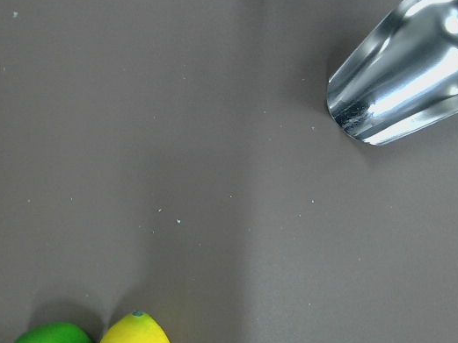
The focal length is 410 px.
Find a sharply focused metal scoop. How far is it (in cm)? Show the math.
Location: (436, 56)
Edges: (398, 5), (453, 114)
Apparent span = √((453 − 398)² + (114 − 5)²) = 122 px
Physical span ≈ 9.5 cm
Distance = focal length × physical span / apparent span = 410 × 9.5 / 122 = 31.9 cm
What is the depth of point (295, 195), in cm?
35.2
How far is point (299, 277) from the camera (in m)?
0.350
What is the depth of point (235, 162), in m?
0.359
